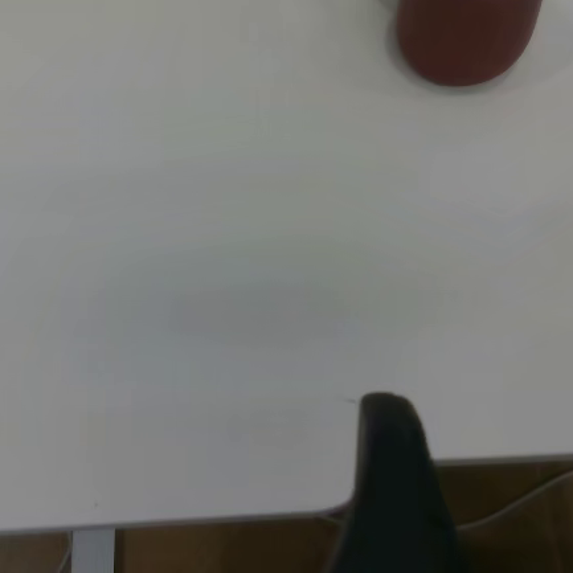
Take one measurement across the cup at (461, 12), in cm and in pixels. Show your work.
True size ~ 9.2 cm
Edge pixels: (397, 12), (539, 12)
Size in the image = 539 - 397 = 142 px
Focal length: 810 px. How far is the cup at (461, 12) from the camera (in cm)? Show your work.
Depth = focal length * true size / size in the image = 810 * 9.2 / 142 = 52.5 cm
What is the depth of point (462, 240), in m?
0.524
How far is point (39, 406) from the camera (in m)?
0.477
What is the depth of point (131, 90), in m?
0.577
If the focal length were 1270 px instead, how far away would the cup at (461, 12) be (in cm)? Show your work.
Depth = focal length * true size / size in the image = 1270 * 9.2 / 142 = 82.3 cm
